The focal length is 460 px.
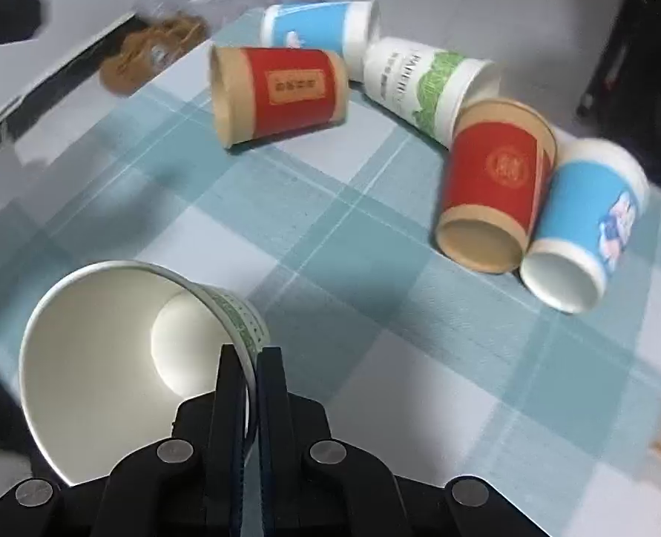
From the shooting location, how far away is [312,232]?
0.859 ft

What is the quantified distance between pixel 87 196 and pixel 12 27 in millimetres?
183

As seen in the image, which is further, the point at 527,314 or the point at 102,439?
the point at 527,314

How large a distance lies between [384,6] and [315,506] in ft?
4.32

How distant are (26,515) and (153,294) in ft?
0.33

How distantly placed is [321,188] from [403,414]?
142 millimetres

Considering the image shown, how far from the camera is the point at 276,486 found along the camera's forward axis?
2.89 inches

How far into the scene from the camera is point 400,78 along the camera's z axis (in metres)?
0.28

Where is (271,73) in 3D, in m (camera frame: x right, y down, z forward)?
(-0.032, -0.115, 0.251)

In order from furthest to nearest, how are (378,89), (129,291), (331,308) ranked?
1. (378,89)
2. (331,308)
3. (129,291)

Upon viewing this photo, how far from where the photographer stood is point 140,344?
5.88 inches

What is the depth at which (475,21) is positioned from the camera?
111.8cm

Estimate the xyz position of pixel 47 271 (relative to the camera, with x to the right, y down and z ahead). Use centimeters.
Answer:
(-16.7, 0.4, 23.6)

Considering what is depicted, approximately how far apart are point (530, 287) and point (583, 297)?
0.112 ft

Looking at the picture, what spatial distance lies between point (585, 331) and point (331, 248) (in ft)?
0.52

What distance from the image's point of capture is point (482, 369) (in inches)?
8.83

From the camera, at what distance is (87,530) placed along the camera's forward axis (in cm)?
5.9

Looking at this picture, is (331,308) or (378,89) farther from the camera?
(378,89)

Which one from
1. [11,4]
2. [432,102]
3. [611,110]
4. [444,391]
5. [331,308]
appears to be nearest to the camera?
[11,4]

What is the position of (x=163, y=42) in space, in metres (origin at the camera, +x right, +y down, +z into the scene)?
(-0.342, -0.483, 0.843)

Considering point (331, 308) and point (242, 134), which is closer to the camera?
point (331, 308)

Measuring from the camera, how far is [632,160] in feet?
0.71

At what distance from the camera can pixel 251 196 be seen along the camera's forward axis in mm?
273
